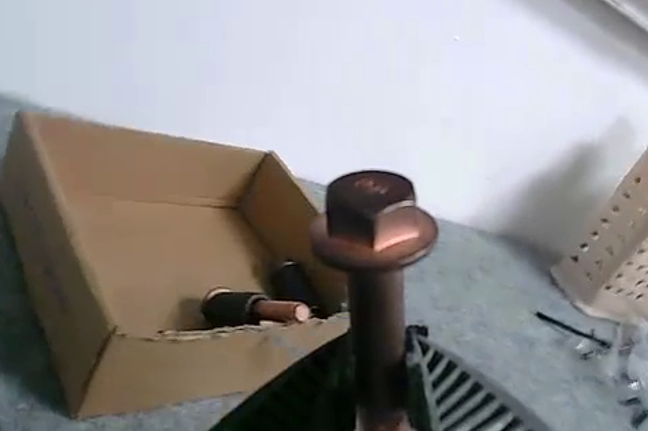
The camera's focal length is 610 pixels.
<question>Quick check: width of the cardboard box?</question>
<answer>Approx. 6.2 in</answer>
<question>Taking depth into account, what's the distance between the copper bolt at [377, 251] and the cardboard box at [55, 261]?</question>
<answer>Approx. 7.8 in</answer>
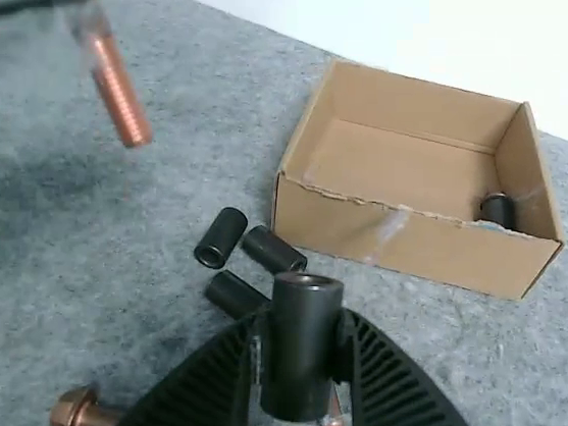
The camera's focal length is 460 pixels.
<question>Quick check: width of the brown cardboard box?</question>
<answer>Approx. 5.9 in</answer>
<question>Taking depth into account, what's the distance between the brown cardboard box at [397, 235] and the black cylindrical sleeve at [298, 368]?</question>
<answer>Approx. 5.6 in</answer>
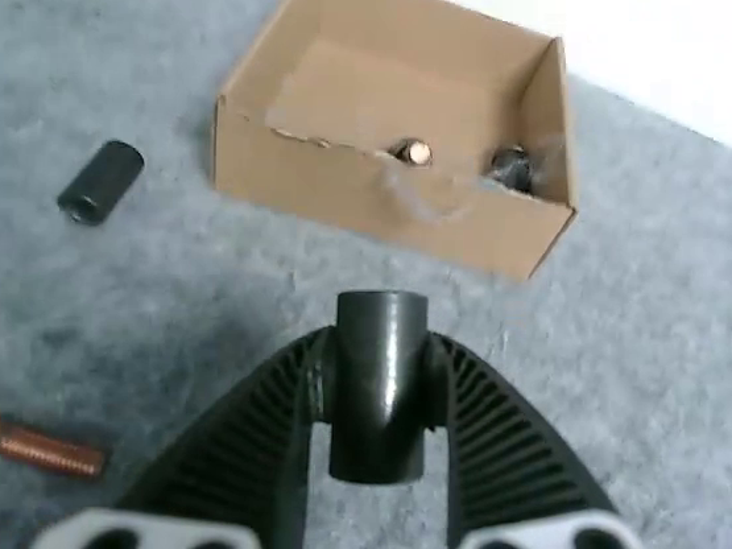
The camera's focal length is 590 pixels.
<question>Quick check: width of the loose sleeve at [99, 184]?</question>
<answer>Approx. 0.7 in</answer>
<question>Taking depth into account, what's the distance between the black sleeve at [377, 404] and the loose sleeve at [99, 184]?</question>
<answer>Approx. 6.7 in</answer>
